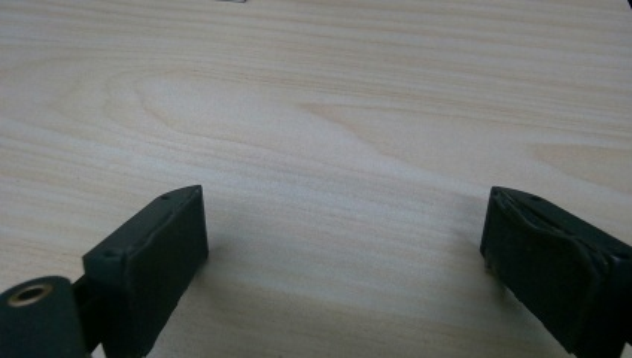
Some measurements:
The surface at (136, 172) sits 4.5 in from the camera.
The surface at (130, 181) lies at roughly 4.4 in from the camera.
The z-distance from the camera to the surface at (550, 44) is 5.6 in.
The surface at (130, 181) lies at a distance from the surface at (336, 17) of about 4.5 in.
